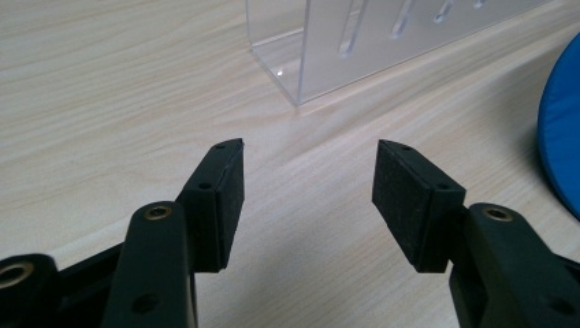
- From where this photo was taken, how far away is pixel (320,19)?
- Estimated at 13.6 cm.
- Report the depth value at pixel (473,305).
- Somewhere near 6.5 cm.
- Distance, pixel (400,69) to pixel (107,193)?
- Estimated: 19.6 cm.
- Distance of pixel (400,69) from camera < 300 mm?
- yes
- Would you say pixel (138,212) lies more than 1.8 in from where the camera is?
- yes
